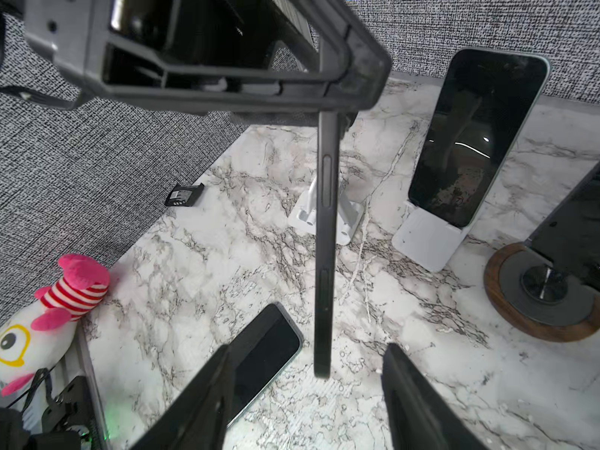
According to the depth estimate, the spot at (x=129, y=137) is 0.499 m from the camera.
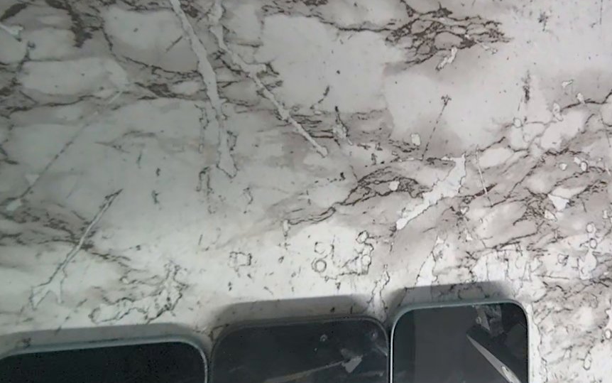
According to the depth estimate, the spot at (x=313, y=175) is 0.216 m from the camera.
